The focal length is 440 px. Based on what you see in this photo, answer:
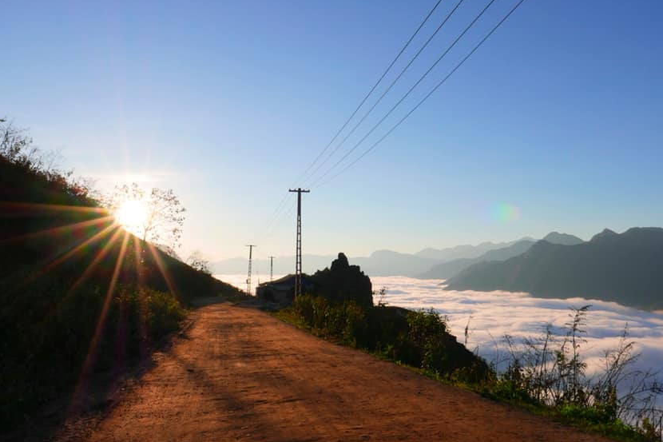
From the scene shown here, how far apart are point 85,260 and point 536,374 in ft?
59.8

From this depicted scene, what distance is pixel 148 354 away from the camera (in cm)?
1282

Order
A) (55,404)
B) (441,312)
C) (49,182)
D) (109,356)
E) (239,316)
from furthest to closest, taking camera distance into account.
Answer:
(239,316) > (49,182) > (441,312) > (109,356) > (55,404)

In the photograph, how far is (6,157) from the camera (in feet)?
66.7

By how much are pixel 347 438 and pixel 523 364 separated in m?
5.53

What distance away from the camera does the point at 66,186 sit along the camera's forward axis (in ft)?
77.7

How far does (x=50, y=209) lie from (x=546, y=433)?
67.0 ft

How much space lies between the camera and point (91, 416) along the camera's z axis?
6964 millimetres

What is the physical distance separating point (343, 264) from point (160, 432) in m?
55.9

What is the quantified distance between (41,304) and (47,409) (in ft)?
15.0

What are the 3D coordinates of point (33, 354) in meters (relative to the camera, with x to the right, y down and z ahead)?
(-6.07, 2.71, 9.07)

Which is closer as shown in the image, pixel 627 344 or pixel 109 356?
pixel 627 344

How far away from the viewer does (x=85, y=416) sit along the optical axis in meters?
6.96

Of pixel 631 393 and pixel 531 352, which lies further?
pixel 531 352

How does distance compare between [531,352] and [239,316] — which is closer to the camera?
[531,352]

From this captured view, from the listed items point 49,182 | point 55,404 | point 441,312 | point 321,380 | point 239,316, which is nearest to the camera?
point 55,404

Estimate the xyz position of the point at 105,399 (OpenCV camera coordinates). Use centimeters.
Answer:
(-403, 317, 793)

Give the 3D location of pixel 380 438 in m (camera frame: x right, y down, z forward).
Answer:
(0.63, 2.77, 5.70)

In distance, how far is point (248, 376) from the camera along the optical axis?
970cm

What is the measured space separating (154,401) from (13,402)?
206 centimetres

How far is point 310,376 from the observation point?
31.8ft

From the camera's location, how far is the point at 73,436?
235 inches

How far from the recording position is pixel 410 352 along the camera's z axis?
44.7 feet
